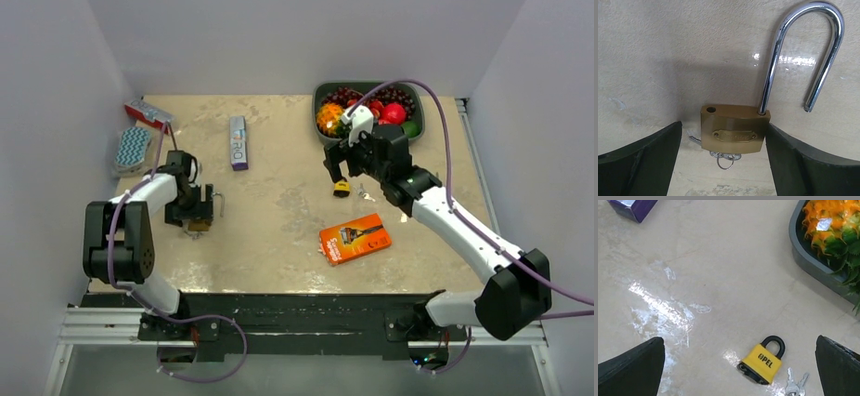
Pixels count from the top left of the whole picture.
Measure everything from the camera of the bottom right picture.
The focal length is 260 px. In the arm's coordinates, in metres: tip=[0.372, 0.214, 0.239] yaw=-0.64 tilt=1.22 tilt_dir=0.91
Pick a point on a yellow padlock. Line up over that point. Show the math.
Yellow padlock: pixel (762, 361)
Going straight down, the gripper lands at: (734, 377)
Gap right in the picture ≈ 0.038 m
Gap up in the picture ≈ 0.018 m
Picture right, in the arm's axes = (cos(yaw), sin(yaw)) = (cos(-0.64), sin(-0.64)) = (0.802, -0.597)
Picture up, in the arm's axes = (-sin(yaw), cos(yaw)) = (0.597, 0.802)
Move = gap right · picture right + gap up · picture up = 0.038 · (0.802, -0.597) + 0.018 · (0.597, 0.802) = (0.041, -0.008) m
New position = tip + move = (0.372, 0.214) + (0.041, -0.008) = (0.413, 0.206) m
Distance to move = √(0.041² + (-0.008)²) = 0.042 m
Lined up to begin with (within 0.02 m)? 0.042 ≥ 0.02, so no
